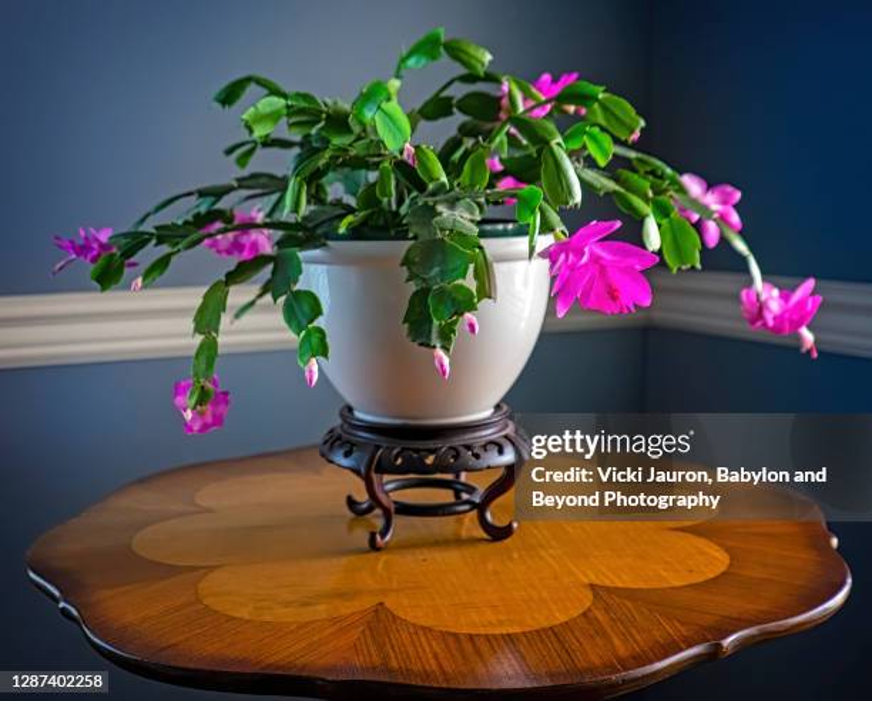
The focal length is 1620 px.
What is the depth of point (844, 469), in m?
1.519
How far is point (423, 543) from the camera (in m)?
1.204
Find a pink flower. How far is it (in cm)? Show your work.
Location: (599, 271)
Edge pixels: (539, 254), (650, 285)
Size in the image = √((650 − 539)² + (285 − 254)²) = 115 px
Physical size ≈ 7.6 cm
Distance = focal length × physical size ÷ size in the image = 1620 × 7.6 ÷ 115 = 107.1 cm
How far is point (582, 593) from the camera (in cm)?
110.7
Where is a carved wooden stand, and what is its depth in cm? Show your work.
Location: (428, 466)
Edge pixels: (321, 455), (519, 468)
Size in the image = √((519 − 321)² + (468 − 455)²) = 198 px
Physical size ≈ 14.4 cm
Distance = focal length × physical size ÷ size in the image = 1620 × 14.4 ÷ 198 = 117.8 cm
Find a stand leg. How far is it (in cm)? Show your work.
Location: (378, 502)
Edge pixels: (374, 450), (383, 546)
Size in the image = √((383 − 374)² + (546 − 450)²) = 96 px
Physical size ≈ 7.0 cm
Distance = focal length × physical size ÷ size in the image = 1620 × 7.0 ÷ 96 = 118.1 cm
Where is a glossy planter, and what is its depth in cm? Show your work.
Location: (403, 364)
Edge pixels: (324, 324), (535, 341)
Size in the image = √((535 − 324)² + (341 − 324)²) = 212 px
Physical size ≈ 15.1 cm
Distance = focal length × physical size ÷ size in the image = 1620 × 15.1 ÷ 212 = 115.4 cm
